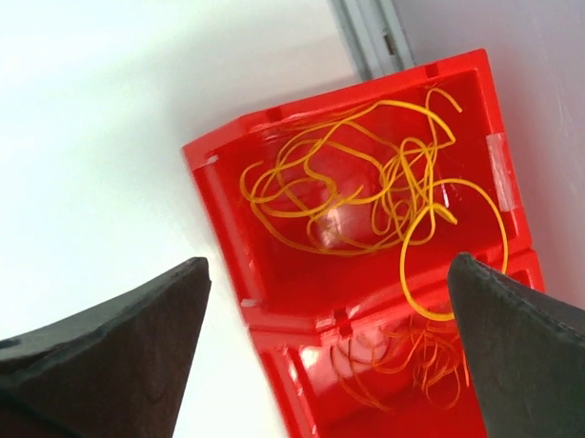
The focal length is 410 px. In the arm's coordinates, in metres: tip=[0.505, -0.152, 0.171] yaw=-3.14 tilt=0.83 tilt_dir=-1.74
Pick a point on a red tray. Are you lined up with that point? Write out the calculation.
Red tray: at (312, 297)
Going straight down, the gripper lands at: (293, 226)
Offset right in the image ≈ 0.007 m
Offset up in the image ≈ -0.039 m
Image right, in the arm's axes = (cos(yaw), sin(yaw)) = (cos(-3.14), sin(-3.14)) = (-1.000, -0.002)
Image up, in the arm's axes = (-sin(yaw), cos(yaw)) = (0.002, -1.000)
Move = offset right * image right + offset up * image up = 0.007 * (-1.000, -0.002) + (-0.039) * (0.002, -1.000) = (-0.007, 0.039) m
New position = tip + move = (0.505, -0.152) + (-0.007, 0.039) = (0.498, -0.113) m
Length of the move = sqrt((-0.007)^2 + 0.039^2) = 0.040 m
Lined up (within 0.02 m)? 0.040 >= 0.02, so no
